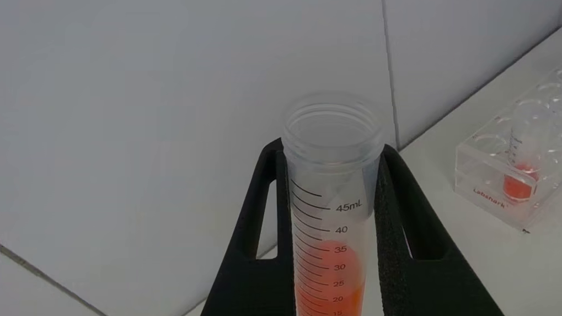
Can you see the graduated test tube? Yes
What is the distance between the camera and the spot at (79, 202), in millimeters? 286 millimetres
